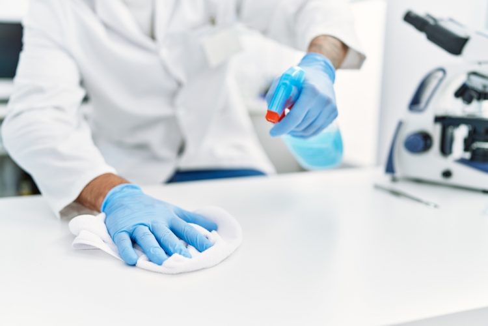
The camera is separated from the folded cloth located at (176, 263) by 86.9cm.
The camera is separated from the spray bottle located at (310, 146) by 128.3cm.
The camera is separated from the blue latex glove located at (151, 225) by 93.7cm.
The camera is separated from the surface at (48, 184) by 109.2cm.
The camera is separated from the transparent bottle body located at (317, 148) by 128.5cm.
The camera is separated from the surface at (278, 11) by 135.9cm.
